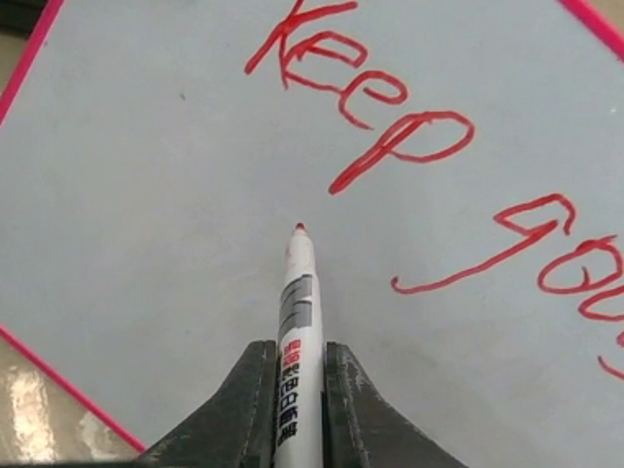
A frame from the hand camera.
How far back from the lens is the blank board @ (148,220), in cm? Depth: 29.6 cm.
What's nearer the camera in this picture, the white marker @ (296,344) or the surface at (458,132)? The nearer one is the white marker @ (296,344).
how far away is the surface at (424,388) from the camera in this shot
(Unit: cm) Estimated at 28.3 cm.
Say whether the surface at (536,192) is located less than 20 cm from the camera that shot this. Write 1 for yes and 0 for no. 0
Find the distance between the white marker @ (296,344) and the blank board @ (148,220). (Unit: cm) It comes to 17.7 cm.
